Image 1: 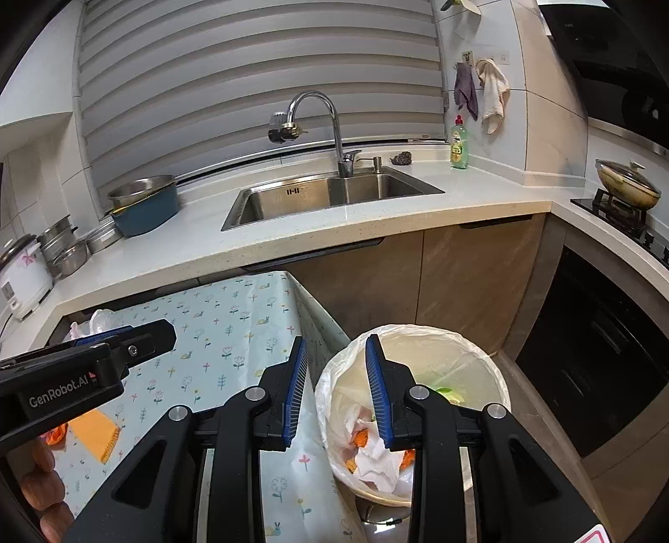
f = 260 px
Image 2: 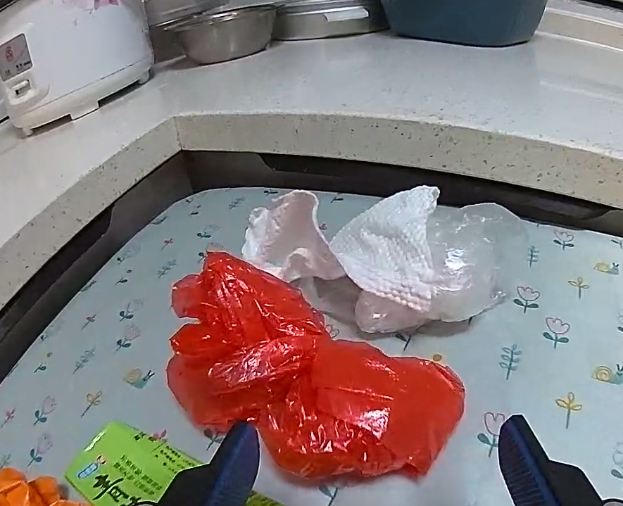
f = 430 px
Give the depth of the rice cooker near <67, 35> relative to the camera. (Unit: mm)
442
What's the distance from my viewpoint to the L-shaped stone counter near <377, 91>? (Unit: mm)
374
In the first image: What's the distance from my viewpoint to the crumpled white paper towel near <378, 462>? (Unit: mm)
265
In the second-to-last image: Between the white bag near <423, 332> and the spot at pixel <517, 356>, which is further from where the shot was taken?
spot at pixel <517, 356>
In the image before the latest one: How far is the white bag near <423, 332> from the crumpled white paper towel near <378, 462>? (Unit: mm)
193
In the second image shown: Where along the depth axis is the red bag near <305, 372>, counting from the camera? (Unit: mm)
172
